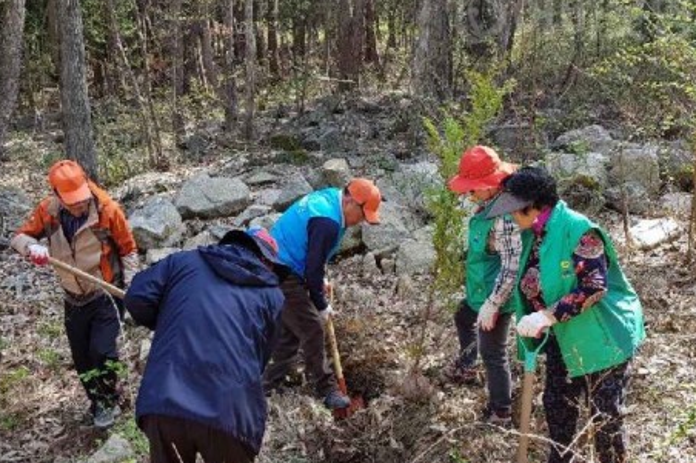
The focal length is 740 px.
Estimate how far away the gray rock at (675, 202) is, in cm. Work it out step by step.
Opposite edges: (659, 203), (691, 203)
True size ≈ 35.8 cm
Size in pixels = 691 - 659 = 32 px
Distance = focal length · true size / size in pixels = 740 · 35.8 / 32 = 827.9 cm
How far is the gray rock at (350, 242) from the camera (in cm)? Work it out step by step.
Opposite edges: (350, 227), (350, 253)
True size ≈ 29.2 cm
Size in pixels = 253 - 227 = 26 px
Distance = focal length · true size / size in pixels = 740 · 29.2 / 26 = 831.1 cm
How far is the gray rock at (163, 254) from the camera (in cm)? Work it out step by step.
Opposite edges: (145, 264), (178, 248)
True size ≈ 40.1 cm
Size in pixels = √((178 - 145)² + (264 - 248)²) = 37 px
Distance = focal length · true size / size in pixels = 740 · 40.1 / 37 = 802.0 cm
